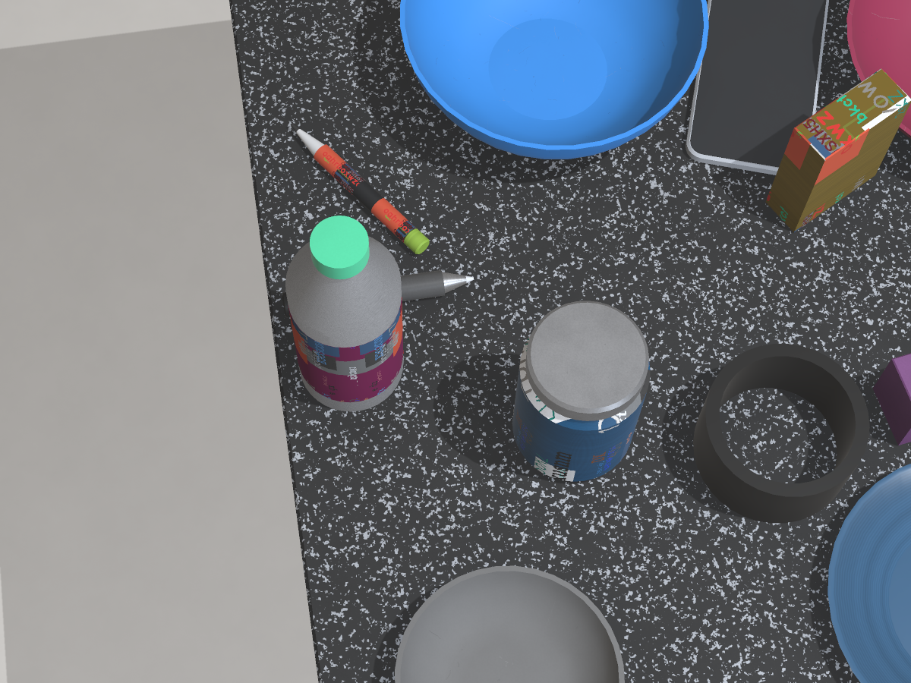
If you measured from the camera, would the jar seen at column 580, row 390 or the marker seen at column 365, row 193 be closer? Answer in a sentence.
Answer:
Comparing the jar seen at column 580, row 390 and the marker seen at column 365, row 193, the smaller distance from the camera belongs to the jar.
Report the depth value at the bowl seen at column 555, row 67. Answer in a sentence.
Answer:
Seen from the camera, the bowl seen at column 555, row 67 lies at a depth of 43.4 inches.
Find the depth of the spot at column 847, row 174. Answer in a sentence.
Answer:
From the lens, the spot at column 847, row 174 is about 40.8 inches away.
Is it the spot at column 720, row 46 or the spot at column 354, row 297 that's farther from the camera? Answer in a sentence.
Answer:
Depth comparison of the spot at column 720, row 46 and the spot at column 354, row 297: the farther is the spot at column 720, row 46.
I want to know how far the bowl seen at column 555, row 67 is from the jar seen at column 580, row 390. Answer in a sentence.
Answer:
distance from the bowl seen at column 555, row 67 to the jar seen at column 580, row 390 is roughly 11.2 inches
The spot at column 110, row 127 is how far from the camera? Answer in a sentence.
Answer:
The spot at column 110, row 127 lies at roughly 70.8 inches from the camera.
